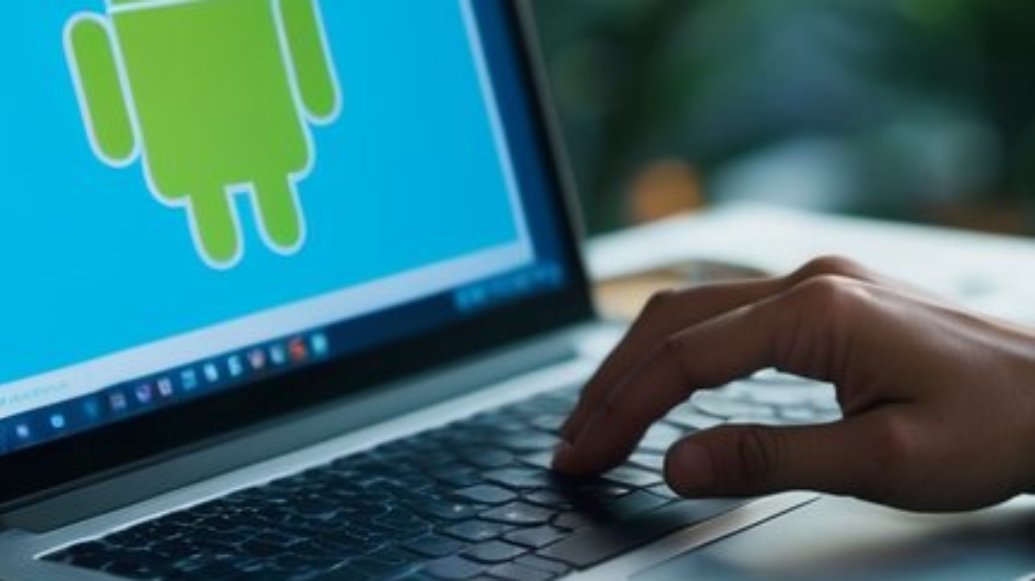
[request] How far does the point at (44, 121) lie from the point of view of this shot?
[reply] 133 centimetres
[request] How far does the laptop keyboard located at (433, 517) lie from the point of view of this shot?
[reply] 130 centimetres
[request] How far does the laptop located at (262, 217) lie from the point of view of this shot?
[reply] 140 centimetres
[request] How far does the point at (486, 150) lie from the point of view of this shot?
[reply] 150 centimetres
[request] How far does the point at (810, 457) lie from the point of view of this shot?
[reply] 129 centimetres
